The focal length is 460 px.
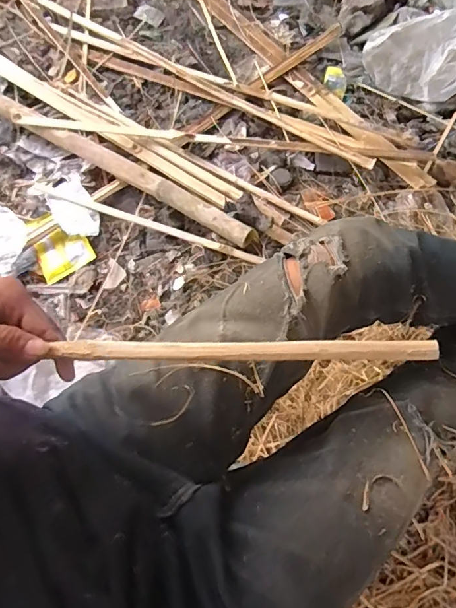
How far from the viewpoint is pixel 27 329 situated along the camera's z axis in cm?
38.2

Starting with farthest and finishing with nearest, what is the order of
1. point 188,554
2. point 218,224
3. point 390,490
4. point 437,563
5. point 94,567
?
point 218,224
point 437,563
point 390,490
point 188,554
point 94,567

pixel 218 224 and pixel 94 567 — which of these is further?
pixel 218 224

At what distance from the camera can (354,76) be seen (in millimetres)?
1006

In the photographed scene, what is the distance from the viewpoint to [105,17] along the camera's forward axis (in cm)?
107.2

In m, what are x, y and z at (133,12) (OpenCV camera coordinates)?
(-0.226, -0.708, 1.067)

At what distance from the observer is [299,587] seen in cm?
45.3

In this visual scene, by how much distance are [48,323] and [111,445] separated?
149 mm

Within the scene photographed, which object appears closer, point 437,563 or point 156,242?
point 437,563

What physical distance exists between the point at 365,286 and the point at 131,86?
2.522ft

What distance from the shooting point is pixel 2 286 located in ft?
1.244

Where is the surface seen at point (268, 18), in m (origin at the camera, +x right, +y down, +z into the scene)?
(0.104, -0.718, 1.074)

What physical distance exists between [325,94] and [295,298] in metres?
0.686

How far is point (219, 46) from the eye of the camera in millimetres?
1047

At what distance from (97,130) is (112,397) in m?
0.634

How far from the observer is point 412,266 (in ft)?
1.809

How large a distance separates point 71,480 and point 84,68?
92.5 cm

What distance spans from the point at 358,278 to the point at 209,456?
25.5 centimetres

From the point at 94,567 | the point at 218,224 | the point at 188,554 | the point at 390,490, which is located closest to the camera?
the point at 94,567

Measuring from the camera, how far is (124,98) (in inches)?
39.89

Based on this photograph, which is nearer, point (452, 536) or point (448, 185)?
point (452, 536)

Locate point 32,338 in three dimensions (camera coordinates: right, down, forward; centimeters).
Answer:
(-15.0, 2.5, 37.7)

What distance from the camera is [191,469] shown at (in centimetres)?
50.4
